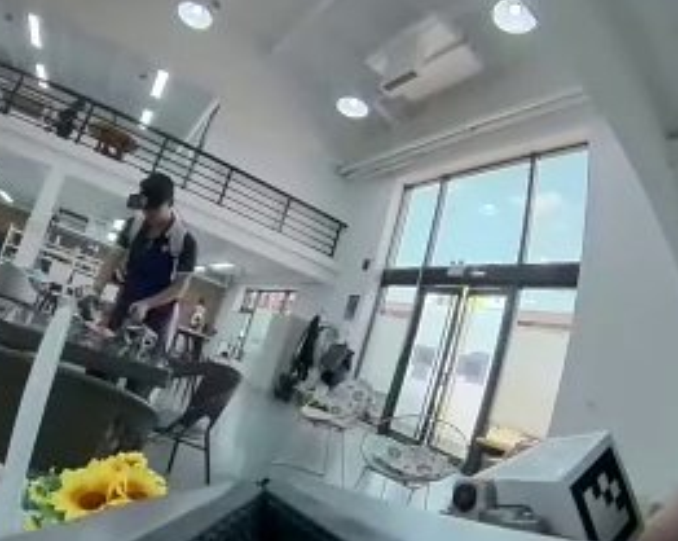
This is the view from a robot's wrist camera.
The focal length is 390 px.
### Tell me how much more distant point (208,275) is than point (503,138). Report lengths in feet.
4.1

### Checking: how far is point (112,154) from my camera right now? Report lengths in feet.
17.3

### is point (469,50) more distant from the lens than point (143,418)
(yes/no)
yes

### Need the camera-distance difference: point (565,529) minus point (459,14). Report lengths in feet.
-14.0

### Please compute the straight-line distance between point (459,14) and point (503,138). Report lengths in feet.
5.6

